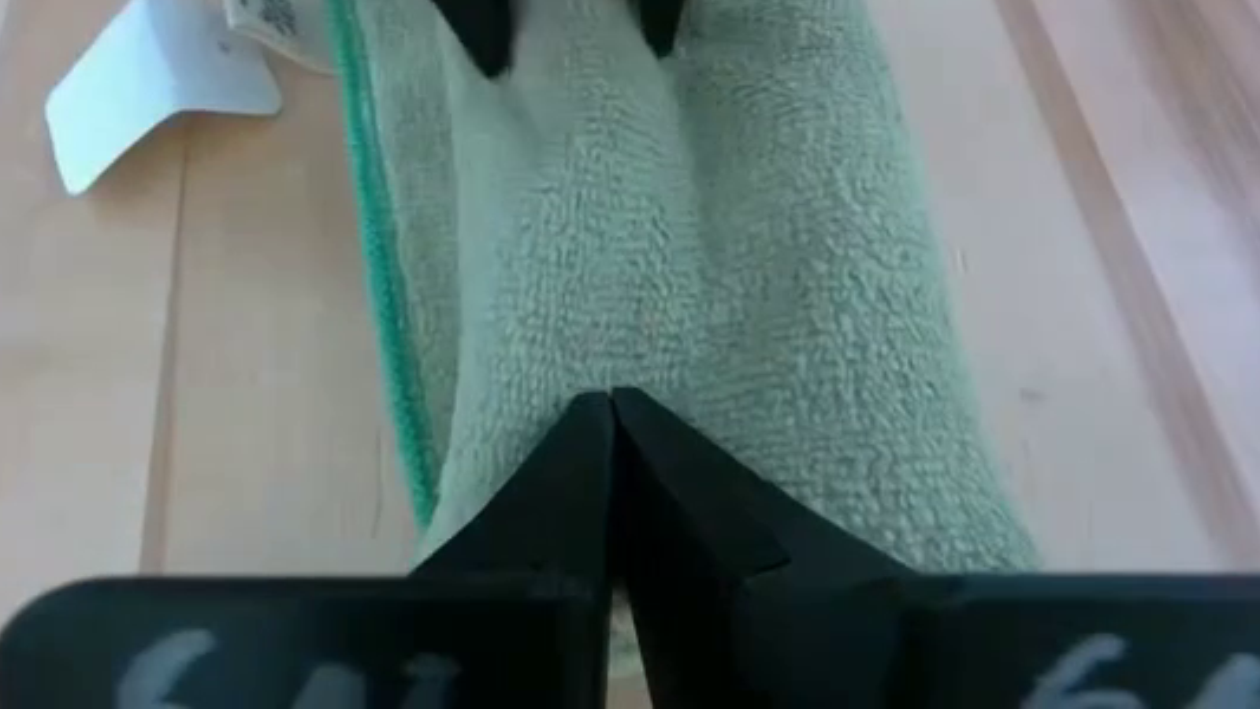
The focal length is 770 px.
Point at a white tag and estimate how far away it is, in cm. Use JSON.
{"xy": [166, 62], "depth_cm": 14.7}
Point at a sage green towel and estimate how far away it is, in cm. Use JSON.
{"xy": [646, 216], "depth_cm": 12.1}
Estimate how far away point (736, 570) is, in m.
0.059
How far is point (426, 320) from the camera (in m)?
0.129
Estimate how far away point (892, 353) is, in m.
0.113
